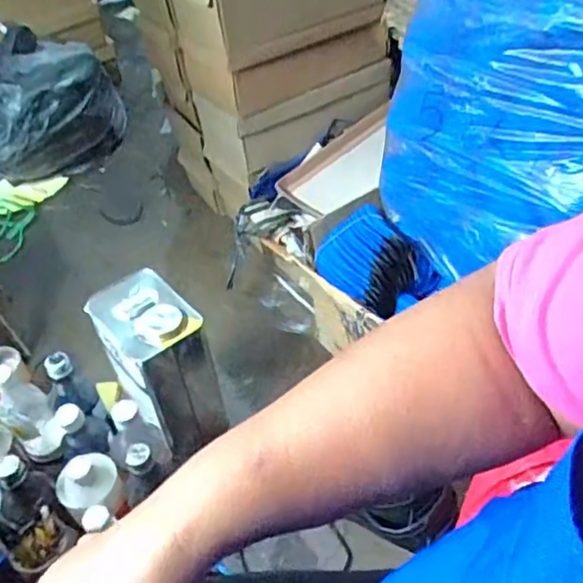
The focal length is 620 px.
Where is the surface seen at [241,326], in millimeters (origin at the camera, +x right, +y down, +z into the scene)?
(-89, 62, 1113)

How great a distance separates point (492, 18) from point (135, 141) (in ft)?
3.892

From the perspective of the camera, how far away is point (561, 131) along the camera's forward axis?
24.42 inches

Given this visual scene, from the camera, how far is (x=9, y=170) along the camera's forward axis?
1.432 meters

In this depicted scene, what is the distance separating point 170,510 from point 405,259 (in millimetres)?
589

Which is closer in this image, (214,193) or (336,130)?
(336,130)

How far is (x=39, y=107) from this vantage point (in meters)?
1.390

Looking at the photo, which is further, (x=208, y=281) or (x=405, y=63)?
(x=208, y=281)

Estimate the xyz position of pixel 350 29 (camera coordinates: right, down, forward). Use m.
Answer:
(0.100, -0.447, 1.062)

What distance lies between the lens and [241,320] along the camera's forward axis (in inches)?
43.82

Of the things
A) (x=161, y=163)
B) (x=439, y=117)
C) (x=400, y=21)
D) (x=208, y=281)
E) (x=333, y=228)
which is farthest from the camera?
(x=161, y=163)

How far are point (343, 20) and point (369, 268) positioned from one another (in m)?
0.479

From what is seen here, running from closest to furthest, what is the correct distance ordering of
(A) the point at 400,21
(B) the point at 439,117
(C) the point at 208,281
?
1. (B) the point at 439,117
2. (A) the point at 400,21
3. (C) the point at 208,281

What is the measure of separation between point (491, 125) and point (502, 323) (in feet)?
1.497

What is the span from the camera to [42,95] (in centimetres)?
138.1

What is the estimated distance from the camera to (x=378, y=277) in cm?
82.3

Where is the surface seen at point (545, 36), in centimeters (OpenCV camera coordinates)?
(24.3, -24.4, 59.6)

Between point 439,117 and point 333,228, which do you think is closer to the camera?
point 439,117

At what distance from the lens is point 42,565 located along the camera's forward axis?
2.343 feet

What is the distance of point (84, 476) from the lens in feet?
2.462

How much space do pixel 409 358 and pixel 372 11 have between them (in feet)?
2.983

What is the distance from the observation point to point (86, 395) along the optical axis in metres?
0.885

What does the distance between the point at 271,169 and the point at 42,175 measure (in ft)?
2.173
